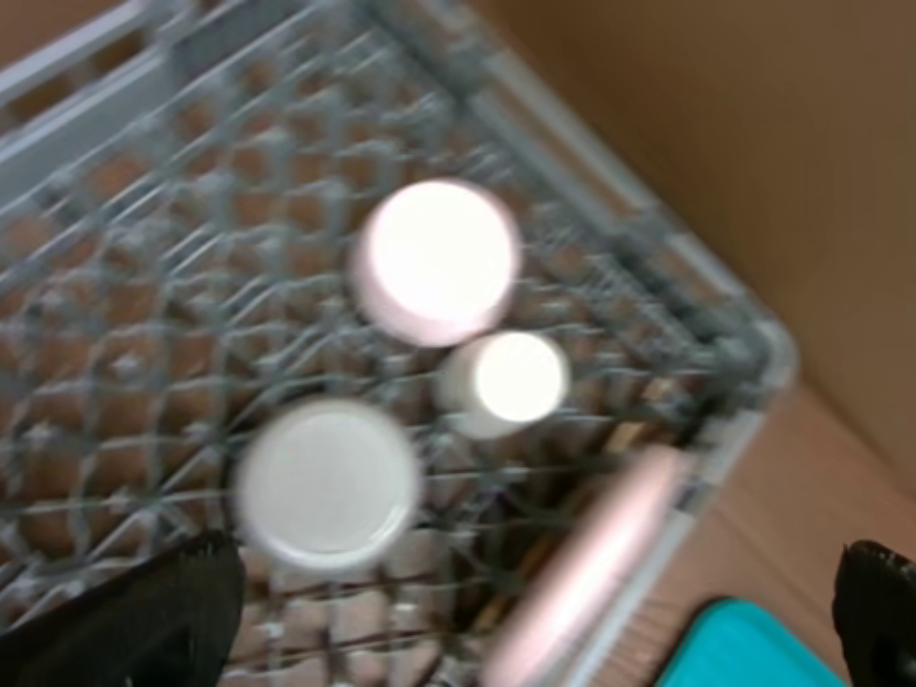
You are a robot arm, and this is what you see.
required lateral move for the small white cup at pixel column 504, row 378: left
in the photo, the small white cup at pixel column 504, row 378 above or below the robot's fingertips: above
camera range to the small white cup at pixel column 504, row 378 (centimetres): 38.6
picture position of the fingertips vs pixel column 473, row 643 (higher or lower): higher
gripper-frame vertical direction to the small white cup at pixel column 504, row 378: down
